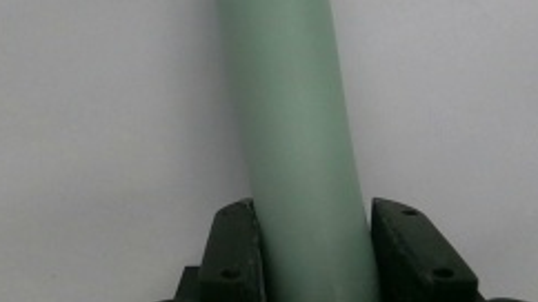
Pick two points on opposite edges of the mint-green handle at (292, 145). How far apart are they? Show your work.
Actual span ≈ 1.9 cm
Edges: (244, 154), (347, 136)
Span in the image = sqrt((347 - 244)^2 + (154 - 136)^2) = 105 px
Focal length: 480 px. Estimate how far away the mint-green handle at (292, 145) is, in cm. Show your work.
Distance from the camera = focal length * actual span / span in the image = 480 * 1.9 / 105 = 8.7 cm
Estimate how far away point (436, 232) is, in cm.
8.1
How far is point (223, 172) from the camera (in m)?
0.119
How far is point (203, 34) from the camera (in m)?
0.125
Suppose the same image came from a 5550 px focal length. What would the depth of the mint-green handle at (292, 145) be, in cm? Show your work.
Distance from the camera = focal length * actual span / span in the image = 5550 * 1.9 / 105 = 100.4 cm
